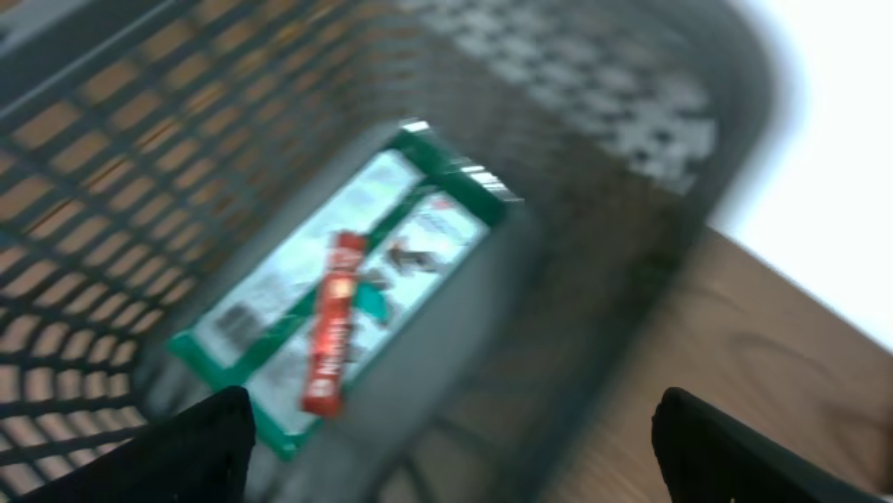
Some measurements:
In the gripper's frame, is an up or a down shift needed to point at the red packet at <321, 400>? The gripper should go down.
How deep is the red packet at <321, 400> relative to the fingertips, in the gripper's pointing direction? It's 0.206 metres.
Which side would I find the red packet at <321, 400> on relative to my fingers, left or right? Easy: left.
